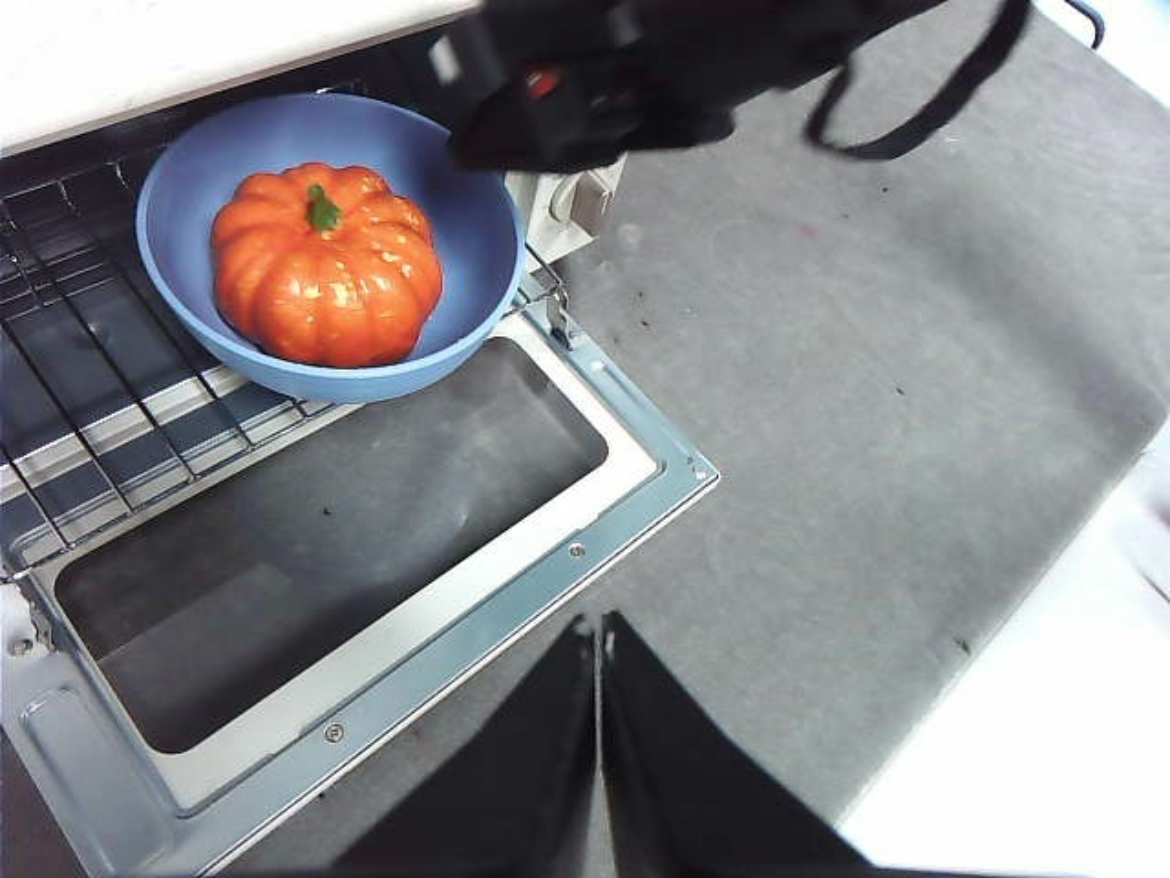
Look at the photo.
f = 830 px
Q1. How broad is the blue bowl?
A1. 135 millimeters

Q2. Tell me how far into the scene the blue bowl sits, measured from the camera.
A2. 343 millimeters

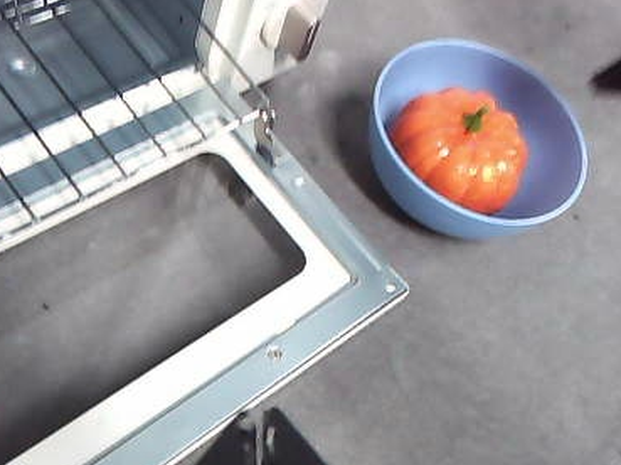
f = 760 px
Q3. How broad is the orange pumpkin?
A3. 81 millimeters

Q4. Tell me how far into the scene the blue bowl sits, measured from the camera.
A4. 494 millimeters

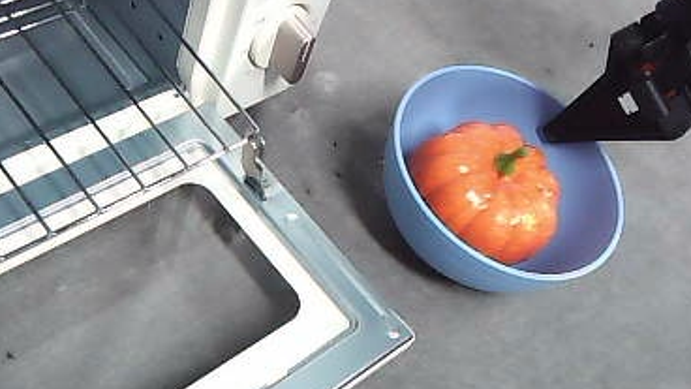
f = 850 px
Q5. Tell me how far into the scene the orange pumpkin sits, measured from the camera.
A5. 457 millimeters

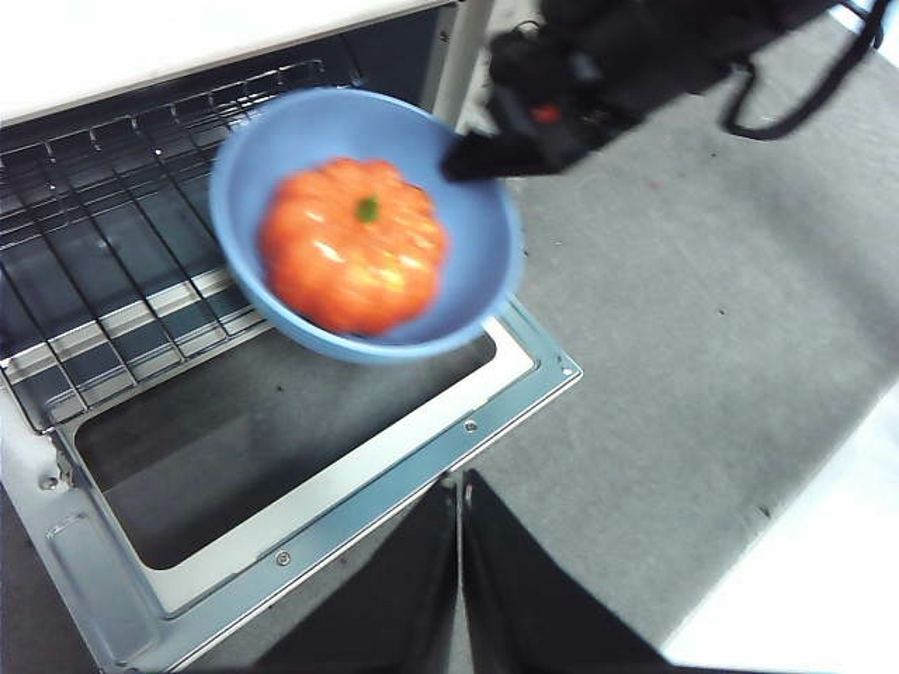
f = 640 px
Q6. Tell me how far into the scene the blue bowl sits, measured from the camera.
A6. 324 millimeters

